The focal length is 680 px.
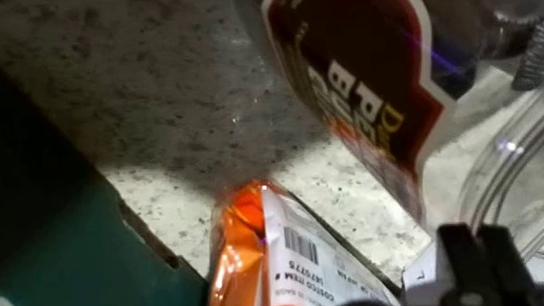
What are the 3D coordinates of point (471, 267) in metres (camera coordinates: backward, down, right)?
(-0.138, 0.024, 0.042)

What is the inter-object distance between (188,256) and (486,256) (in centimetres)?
30.4

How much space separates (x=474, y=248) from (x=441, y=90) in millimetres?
40

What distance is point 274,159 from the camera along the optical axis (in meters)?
0.38

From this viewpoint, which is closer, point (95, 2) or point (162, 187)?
point (95, 2)

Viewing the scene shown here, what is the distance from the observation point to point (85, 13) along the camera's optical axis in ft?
1.03

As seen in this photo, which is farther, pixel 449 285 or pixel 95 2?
pixel 95 2

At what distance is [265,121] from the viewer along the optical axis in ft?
1.18

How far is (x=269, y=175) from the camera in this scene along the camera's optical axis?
38.6cm

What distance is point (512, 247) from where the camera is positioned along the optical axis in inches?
5.74

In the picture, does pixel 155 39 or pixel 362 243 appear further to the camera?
pixel 362 243

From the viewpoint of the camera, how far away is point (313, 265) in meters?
0.36

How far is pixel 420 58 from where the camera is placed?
0.17m

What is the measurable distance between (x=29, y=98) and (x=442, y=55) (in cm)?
23.7

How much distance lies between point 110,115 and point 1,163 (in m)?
0.07

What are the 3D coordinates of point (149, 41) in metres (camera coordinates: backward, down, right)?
(-0.325, -0.051, -0.055)

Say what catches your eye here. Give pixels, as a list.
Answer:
- plastic container (440, 33)

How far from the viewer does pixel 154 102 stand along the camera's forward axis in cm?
34.8
